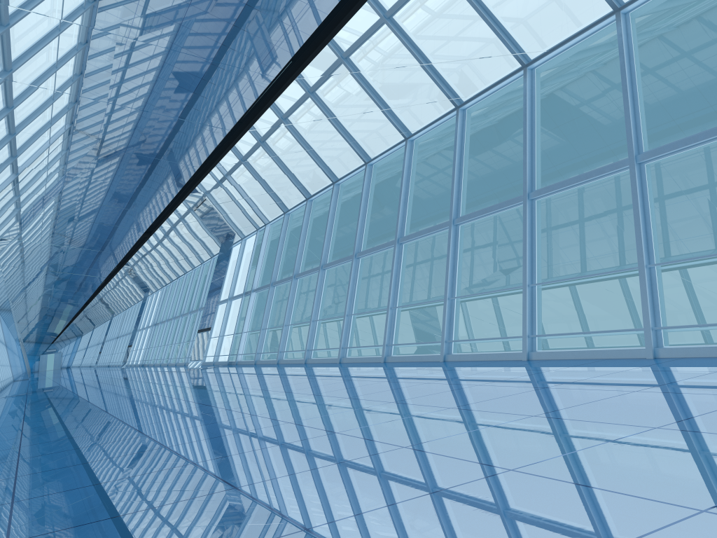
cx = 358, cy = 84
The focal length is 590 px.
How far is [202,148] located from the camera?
9496 mm

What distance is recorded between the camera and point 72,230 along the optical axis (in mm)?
15608

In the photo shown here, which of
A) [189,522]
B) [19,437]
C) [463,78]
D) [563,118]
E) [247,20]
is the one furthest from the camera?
[563,118]

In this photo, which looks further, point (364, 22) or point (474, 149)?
point (474, 149)

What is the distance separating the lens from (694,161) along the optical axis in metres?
53.6

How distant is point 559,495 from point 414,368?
715 centimetres

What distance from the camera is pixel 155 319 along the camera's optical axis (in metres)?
36.3

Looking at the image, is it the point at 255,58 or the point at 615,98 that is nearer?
the point at 255,58

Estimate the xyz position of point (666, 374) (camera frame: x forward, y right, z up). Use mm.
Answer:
(5072, 2633, -2482)

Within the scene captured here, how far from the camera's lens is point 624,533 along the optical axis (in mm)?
1837

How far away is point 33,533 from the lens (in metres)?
2.67

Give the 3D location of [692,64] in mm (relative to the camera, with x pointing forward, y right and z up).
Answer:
(56428, 31825, 1911)

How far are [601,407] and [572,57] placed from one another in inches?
2172

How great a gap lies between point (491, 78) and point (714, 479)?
828cm

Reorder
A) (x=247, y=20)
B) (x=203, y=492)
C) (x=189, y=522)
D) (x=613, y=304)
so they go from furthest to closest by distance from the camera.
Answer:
(x=613, y=304) → (x=247, y=20) → (x=203, y=492) → (x=189, y=522)

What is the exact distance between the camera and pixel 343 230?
38010mm

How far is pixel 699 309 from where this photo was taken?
48629 millimetres

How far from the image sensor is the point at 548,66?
180 ft

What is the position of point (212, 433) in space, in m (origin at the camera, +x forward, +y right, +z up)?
(5.00, -1.23, -2.94)

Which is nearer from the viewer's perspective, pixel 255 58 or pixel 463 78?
pixel 255 58

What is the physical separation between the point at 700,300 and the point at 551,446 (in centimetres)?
5573

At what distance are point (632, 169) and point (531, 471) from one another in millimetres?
5506

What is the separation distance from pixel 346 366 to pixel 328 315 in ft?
76.7
